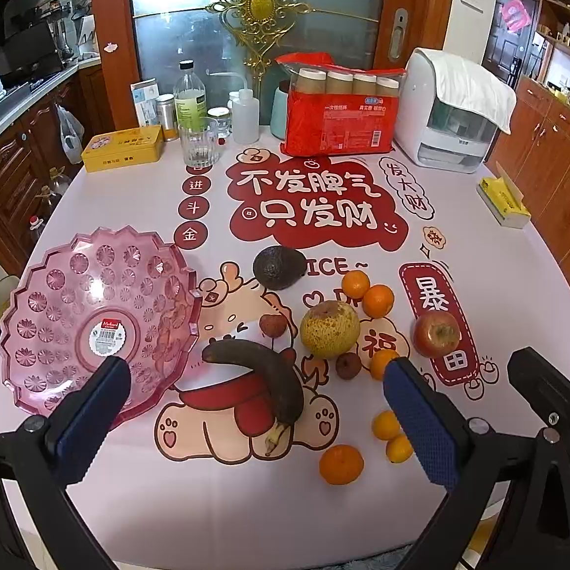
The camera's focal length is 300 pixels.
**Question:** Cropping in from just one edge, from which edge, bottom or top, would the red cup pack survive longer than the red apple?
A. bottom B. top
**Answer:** A. bottom

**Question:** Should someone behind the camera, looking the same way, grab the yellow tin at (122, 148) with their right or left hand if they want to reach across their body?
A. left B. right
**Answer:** B. right

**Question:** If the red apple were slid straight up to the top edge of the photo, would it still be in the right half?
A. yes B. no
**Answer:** A. yes

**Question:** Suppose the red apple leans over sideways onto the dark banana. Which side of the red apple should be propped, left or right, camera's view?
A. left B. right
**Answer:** A. left

